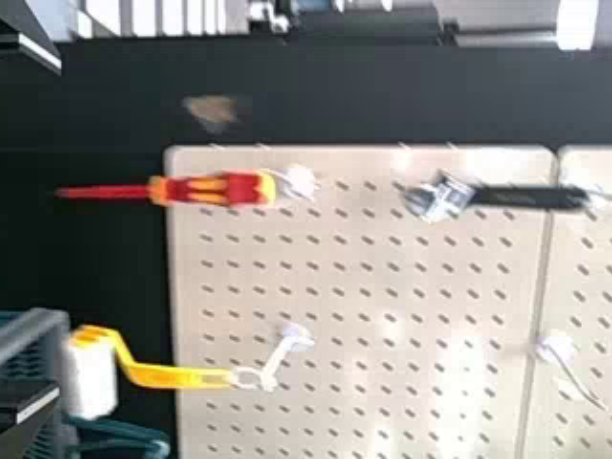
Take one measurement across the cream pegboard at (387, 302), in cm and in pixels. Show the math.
Physical span: about 39.4 cm
Endpoints: (174, 302), (534, 302)
Apparent span = 534 - 174 = 360 px
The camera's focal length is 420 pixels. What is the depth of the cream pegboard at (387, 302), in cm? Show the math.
Distance from the camera = focal length * physical span / apparent span = 420 * 39.4 / 360 = 46.0 cm
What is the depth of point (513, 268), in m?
0.437
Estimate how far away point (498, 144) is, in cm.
45.0
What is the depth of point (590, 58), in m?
0.432
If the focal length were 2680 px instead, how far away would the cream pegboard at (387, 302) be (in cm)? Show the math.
Distance from the camera = focal length * physical span / apparent span = 2680 * 39.4 / 360 = 293.3 cm
